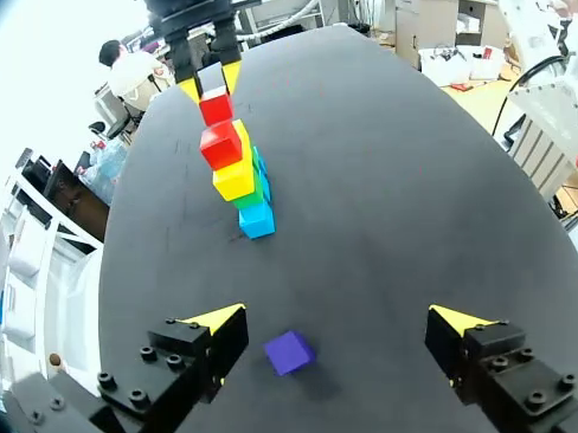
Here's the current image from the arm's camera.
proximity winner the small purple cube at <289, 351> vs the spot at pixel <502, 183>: The small purple cube at <289, 351>.
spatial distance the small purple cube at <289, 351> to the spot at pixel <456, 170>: 277 millimetres.
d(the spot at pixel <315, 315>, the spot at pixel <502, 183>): 276 millimetres.
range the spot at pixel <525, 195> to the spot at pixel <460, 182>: 98 millimetres.
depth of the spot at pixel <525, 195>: 206 millimetres.
